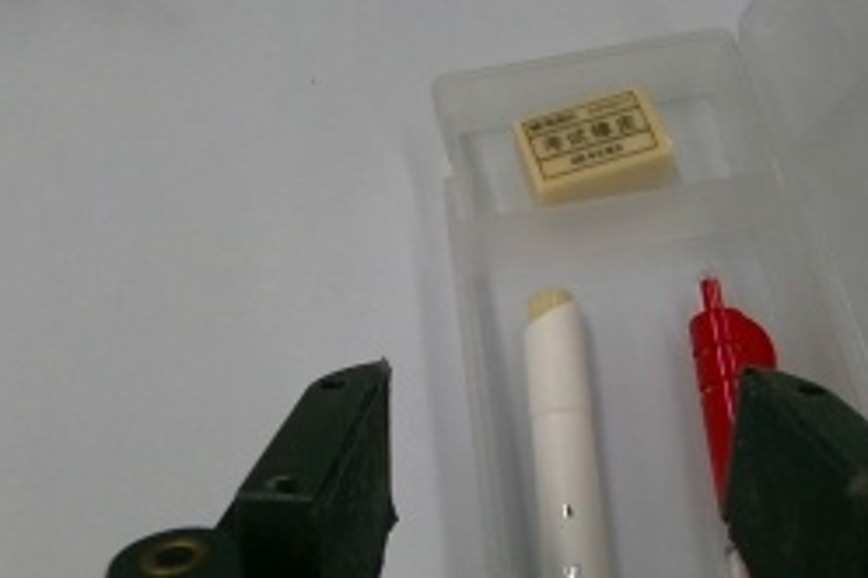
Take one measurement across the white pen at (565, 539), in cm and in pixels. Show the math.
True size ≈ 1.2 cm
Edges: (540, 541), (607, 536)
Size in pixels = √((607 − 540)² + (541 − 536)²) = 67 px
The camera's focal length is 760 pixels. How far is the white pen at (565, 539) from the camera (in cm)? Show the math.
Depth = focal length × true size ÷ size in pixels = 760 × 1.2 ÷ 67 = 13.6 cm
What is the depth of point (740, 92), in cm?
18.2
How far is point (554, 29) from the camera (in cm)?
20.7
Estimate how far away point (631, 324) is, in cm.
16.8
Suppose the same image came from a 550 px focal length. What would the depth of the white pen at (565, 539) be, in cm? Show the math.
Depth = focal length × true size ÷ size in pixels = 550 × 1.2 ÷ 67 = 9.9 cm
